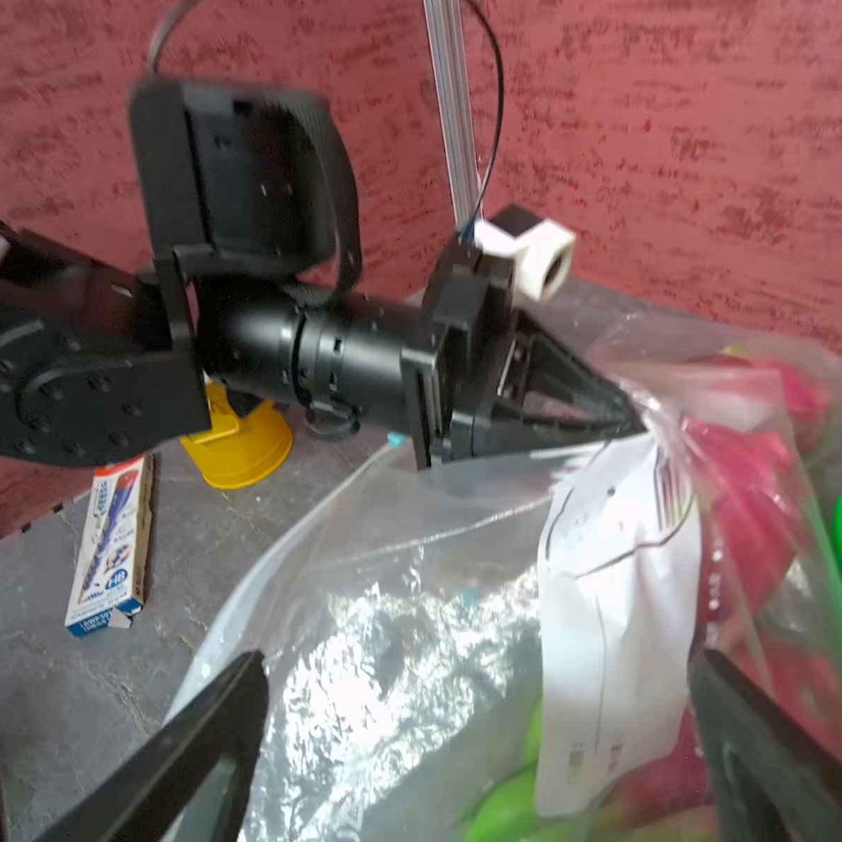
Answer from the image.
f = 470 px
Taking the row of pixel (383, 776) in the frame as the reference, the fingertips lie above it.
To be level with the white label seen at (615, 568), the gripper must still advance 5 centimetres.
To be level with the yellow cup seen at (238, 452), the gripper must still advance 31 centimetres.
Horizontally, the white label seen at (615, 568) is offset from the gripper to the right.
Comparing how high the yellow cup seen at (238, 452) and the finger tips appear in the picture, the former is higher.
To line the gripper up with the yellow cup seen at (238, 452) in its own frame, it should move 23 centimetres left and 14 centimetres down.
